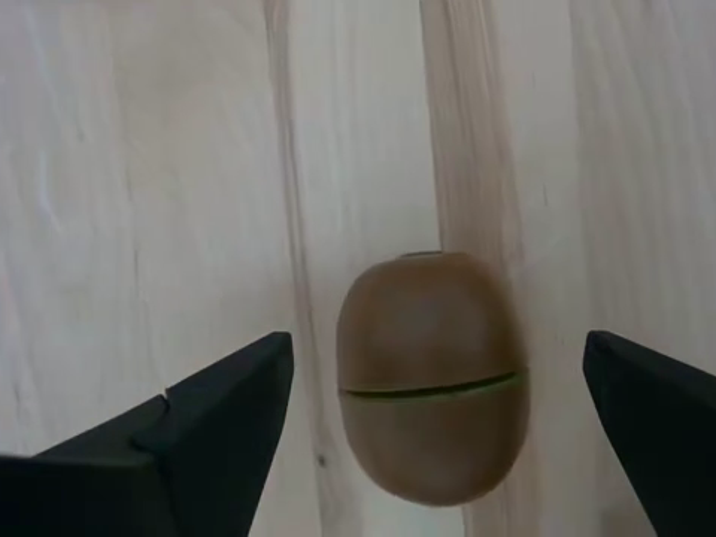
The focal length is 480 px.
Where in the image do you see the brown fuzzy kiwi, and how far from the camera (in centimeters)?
(431, 391), 11.6 centimeters

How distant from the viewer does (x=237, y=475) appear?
8.1 cm

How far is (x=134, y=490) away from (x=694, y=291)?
16.7 cm

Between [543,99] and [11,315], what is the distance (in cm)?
18.0

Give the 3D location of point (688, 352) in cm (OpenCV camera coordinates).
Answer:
(11.1, 2.8, 15.2)

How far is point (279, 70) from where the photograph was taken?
0.491 feet

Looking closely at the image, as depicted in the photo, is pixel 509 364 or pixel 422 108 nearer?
pixel 509 364

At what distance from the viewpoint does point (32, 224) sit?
156 mm

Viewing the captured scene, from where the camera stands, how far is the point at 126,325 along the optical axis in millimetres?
158

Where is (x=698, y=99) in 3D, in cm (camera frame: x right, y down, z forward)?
(11.0, -5.5, 14.6)

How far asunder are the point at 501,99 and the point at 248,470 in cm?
12.6

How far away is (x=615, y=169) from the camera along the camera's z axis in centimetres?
14.8

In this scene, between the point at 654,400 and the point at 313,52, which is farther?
the point at 313,52

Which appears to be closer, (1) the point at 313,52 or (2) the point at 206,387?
(2) the point at 206,387

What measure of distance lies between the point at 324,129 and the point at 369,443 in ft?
0.304

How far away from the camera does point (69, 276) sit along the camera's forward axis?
0.515 ft

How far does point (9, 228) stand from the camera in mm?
157

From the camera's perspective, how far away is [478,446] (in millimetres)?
117
